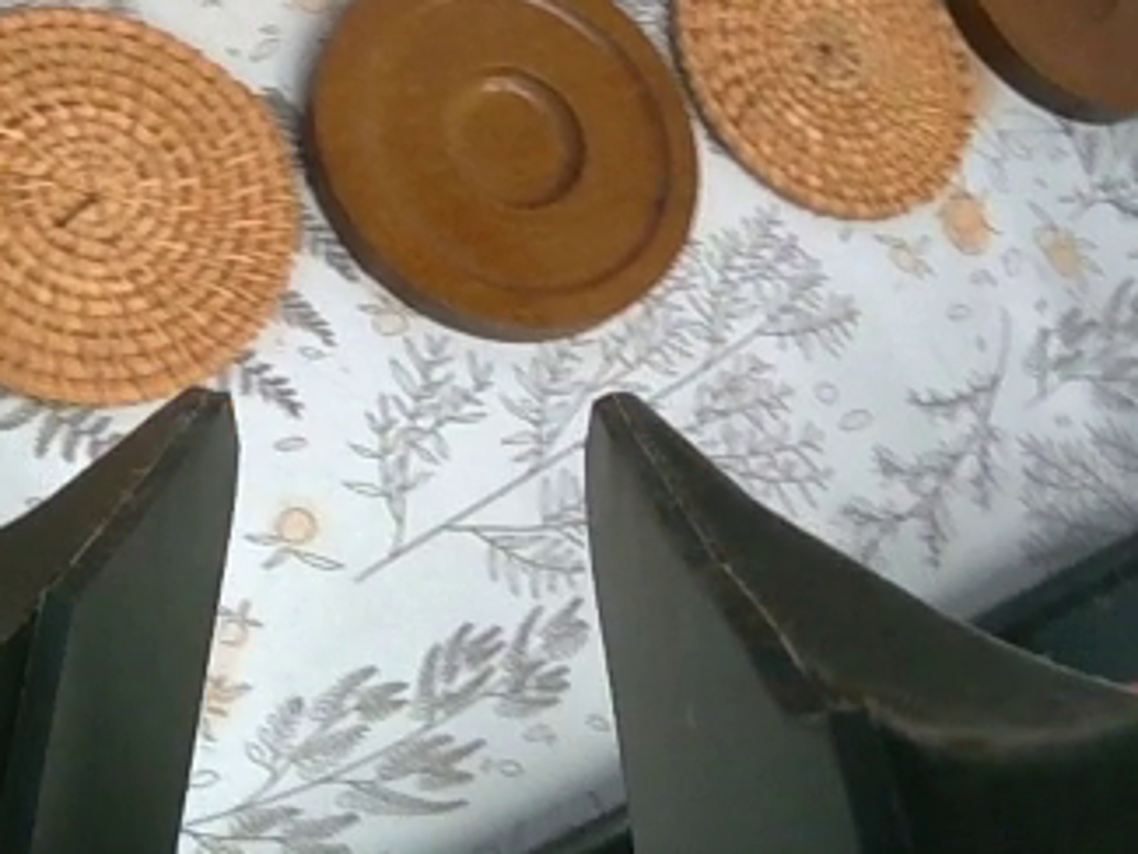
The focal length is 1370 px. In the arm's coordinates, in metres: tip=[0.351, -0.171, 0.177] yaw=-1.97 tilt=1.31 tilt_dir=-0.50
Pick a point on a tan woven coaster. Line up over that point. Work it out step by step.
Tan woven coaster: at (75, 197)
Spot straight below the gripper: (134, 628)
Offset right in the image ≈ -0.024 m
Offset up in the image ≈ 0.094 m
Image right, in the arm's axes = (cos(yaw), sin(yaw)) = (cos(-1.97), sin(-1.97)) = (-0.389, -0.921)
Image up, in the arm's axes = (-sin(yaw), cos(yaw)) = (0.921, -0.389)
Move = offset right × image right + offset up × image up = -0.024 × (-0.389, -0.921) + 0.094 × (0.921, -0.389) = (0.096, -0.014) m
New position = tip + move = (0.351, -0.171) + (0.096, -0.014) = (0.447, -0.185) m
Length of the move = √(0.096² + (-0.014)²) = 0.097 m
Lined up before the move (within 0.02 m)? 0.097 ≥ 0.02, so no
